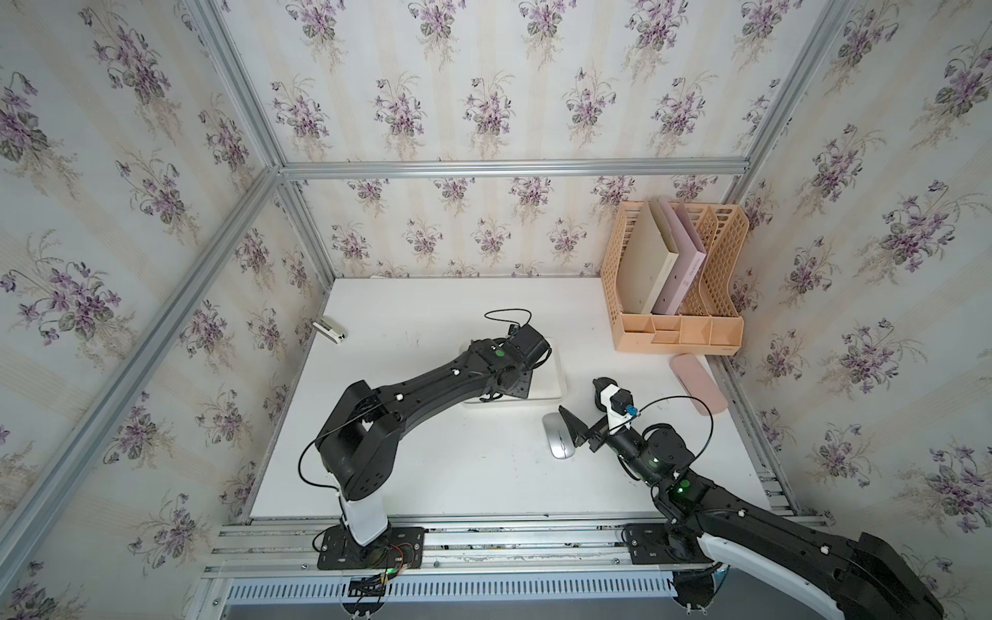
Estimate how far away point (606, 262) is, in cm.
118.6
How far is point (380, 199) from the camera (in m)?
1.066
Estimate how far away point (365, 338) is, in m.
1.071
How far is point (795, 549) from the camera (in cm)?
48.4
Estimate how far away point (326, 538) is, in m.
0.748
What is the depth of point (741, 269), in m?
1.042
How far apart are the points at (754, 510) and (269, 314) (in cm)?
107.0
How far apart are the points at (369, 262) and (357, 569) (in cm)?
83.5
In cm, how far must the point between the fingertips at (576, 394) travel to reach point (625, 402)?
14.4
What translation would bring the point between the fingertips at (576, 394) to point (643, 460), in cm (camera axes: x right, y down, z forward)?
8.4, 8.2, -13.2
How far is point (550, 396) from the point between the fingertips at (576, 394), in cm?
19.6
